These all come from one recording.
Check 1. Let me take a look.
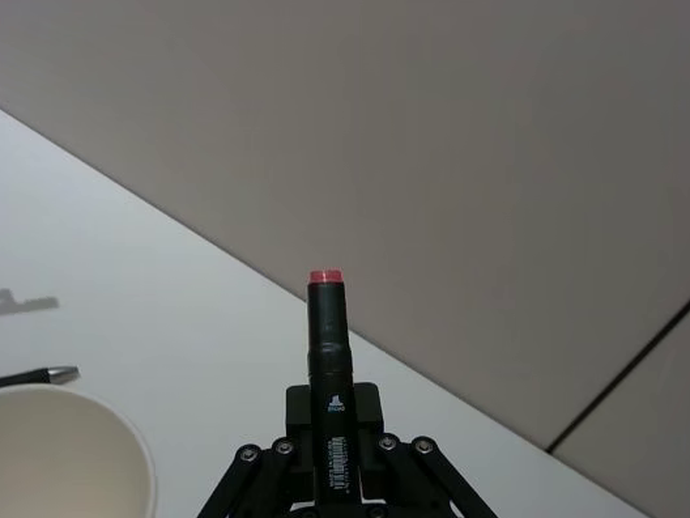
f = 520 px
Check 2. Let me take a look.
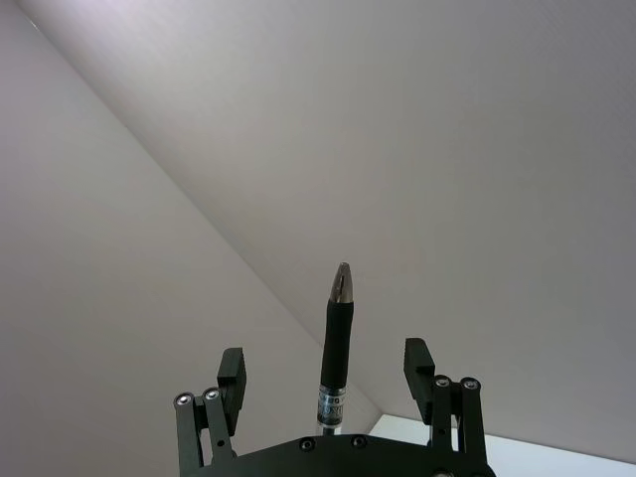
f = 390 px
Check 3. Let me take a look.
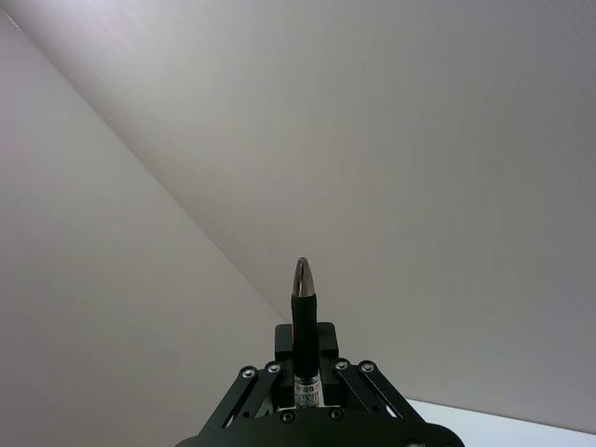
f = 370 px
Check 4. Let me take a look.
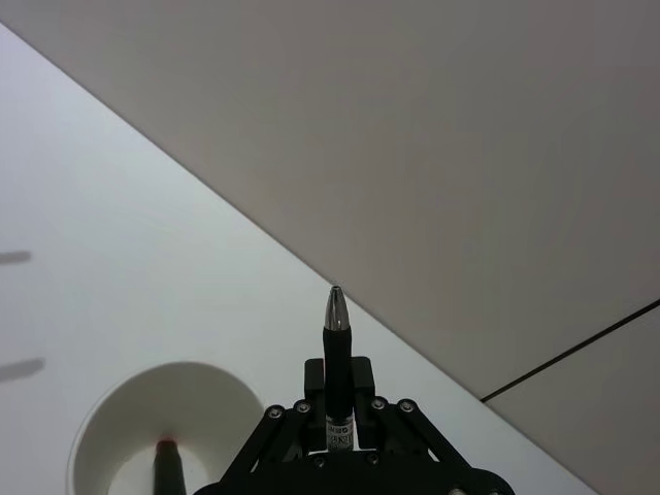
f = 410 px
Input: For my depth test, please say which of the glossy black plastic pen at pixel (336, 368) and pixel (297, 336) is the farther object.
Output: pixel (297, 336)
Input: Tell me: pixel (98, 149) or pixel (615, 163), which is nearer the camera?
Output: pixel (615, 163)
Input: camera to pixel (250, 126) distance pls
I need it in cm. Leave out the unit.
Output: 38.8
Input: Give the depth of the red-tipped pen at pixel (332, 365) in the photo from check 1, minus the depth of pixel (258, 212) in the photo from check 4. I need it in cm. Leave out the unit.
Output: -28.5
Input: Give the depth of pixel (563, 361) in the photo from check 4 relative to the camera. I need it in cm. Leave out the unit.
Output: 34.5
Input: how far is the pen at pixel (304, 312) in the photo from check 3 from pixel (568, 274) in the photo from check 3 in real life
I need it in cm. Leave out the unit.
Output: 25.6
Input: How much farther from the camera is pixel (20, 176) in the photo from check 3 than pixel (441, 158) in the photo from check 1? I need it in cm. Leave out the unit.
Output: 35.4
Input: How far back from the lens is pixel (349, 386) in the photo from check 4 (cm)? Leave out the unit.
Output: 15.5
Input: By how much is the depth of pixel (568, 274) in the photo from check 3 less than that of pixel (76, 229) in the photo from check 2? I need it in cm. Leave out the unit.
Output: 40.8
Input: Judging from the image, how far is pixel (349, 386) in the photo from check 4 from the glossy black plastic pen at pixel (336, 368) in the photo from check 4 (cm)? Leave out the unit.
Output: 0.8
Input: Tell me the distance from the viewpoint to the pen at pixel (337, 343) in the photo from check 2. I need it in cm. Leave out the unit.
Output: 15.4
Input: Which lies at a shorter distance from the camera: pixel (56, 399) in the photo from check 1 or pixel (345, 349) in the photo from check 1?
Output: pixel (345, 349) in the photo from check 1
